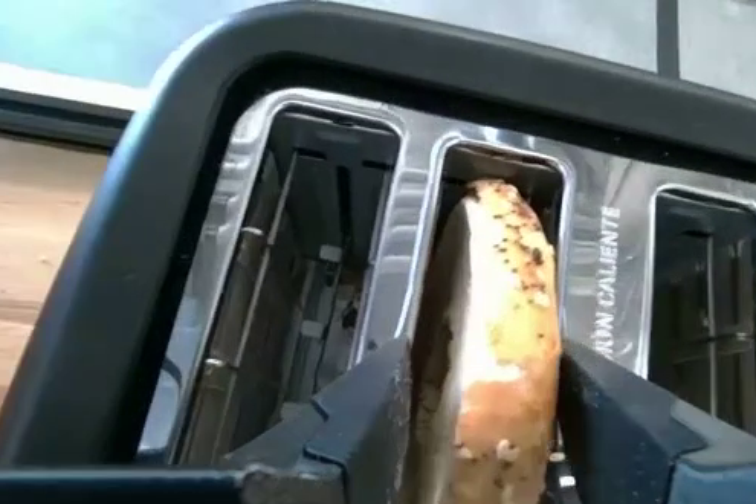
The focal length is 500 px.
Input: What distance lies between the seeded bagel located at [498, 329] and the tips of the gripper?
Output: About 19 mm.
